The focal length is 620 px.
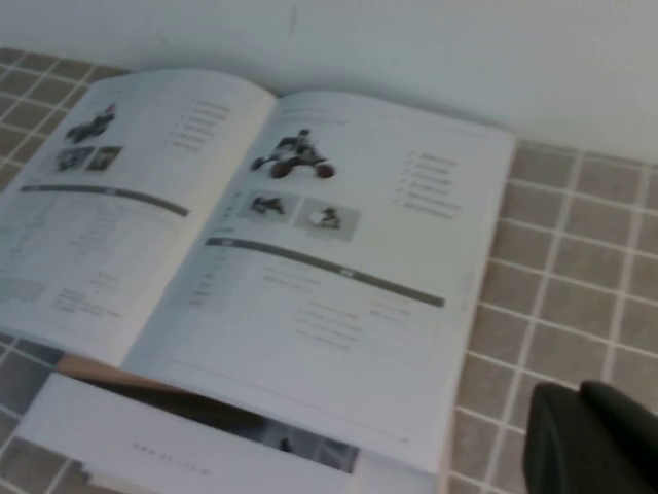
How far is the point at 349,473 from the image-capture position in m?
0.361

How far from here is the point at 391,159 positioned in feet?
1.588

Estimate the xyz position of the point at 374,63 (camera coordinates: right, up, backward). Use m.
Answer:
(0.039, 0.165, -0.522)

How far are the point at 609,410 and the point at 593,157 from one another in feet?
1.463

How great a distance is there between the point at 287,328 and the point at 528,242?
193mm

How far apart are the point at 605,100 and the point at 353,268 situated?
22.7 centimetres

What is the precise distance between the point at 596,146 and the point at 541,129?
0.045m

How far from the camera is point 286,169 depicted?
48.7 centimetres

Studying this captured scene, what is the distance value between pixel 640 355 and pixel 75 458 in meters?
0.355

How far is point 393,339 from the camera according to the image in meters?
0.397

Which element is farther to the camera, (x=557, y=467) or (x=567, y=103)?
(x=567, y=103)

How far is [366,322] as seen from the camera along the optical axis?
0.402 m

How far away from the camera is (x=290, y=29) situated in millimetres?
529

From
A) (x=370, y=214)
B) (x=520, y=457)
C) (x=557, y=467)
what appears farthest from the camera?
(x=370, y=214)

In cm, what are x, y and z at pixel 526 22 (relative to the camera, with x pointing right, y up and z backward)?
(13.8, 16.6, -43.6)

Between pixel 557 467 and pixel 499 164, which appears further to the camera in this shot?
pixel 499 164

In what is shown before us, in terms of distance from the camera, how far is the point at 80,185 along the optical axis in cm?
50.6

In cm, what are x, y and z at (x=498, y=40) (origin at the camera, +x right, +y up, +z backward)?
(12.4, 16.0, -45.7)

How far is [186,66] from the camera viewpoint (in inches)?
24.11

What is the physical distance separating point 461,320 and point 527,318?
49mm

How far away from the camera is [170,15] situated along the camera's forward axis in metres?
0.569

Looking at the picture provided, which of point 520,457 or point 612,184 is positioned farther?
point 612,184

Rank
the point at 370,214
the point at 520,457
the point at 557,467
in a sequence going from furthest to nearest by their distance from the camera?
1. the point at 370,214
2. the point at 520,457
3. the point at 557,467
